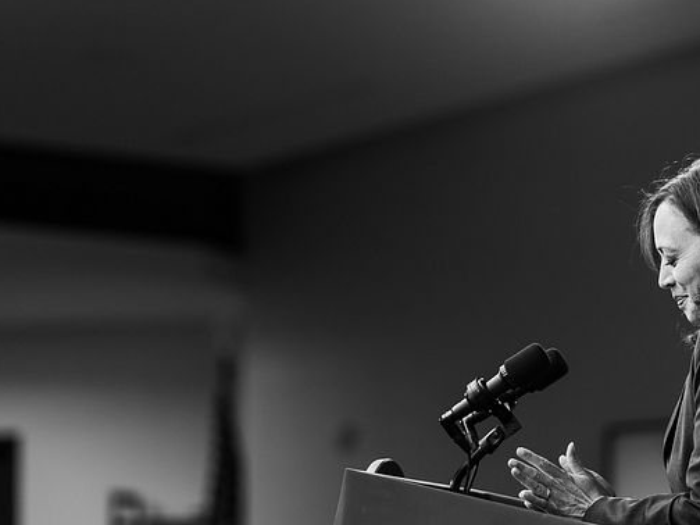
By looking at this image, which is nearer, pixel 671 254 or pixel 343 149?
pixel 671 254

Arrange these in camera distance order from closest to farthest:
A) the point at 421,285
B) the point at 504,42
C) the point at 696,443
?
the point at 696,443, the point at 504,42, the point at 421,285

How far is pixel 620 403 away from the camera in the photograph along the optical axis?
12.5 m

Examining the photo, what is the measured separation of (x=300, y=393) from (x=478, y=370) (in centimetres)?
186

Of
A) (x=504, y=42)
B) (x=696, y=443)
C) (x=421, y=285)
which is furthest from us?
(x=421, y=285)

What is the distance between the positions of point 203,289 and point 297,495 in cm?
147

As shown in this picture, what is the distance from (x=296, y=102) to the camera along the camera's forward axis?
1343 centimetres

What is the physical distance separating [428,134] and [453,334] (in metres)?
0.93

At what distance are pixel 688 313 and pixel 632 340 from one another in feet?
28.1

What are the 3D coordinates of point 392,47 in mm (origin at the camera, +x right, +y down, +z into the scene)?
(146, -742, 12062)

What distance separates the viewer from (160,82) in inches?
495

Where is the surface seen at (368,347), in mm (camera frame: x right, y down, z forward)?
(78, 357, 14602)

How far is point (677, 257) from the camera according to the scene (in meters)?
3.88

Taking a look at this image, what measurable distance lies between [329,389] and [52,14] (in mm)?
4355

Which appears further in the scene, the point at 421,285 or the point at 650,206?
the point at 421,285

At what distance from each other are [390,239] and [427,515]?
10870 millimetres

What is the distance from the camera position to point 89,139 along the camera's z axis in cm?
1420

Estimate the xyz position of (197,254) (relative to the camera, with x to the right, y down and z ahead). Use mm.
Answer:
(-669, -34, 15391)

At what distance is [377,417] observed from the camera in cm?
1442

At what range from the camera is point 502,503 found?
3.63m

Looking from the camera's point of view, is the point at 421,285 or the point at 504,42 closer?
the point at 504,42

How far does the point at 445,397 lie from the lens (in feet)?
45.5

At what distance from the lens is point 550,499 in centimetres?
380
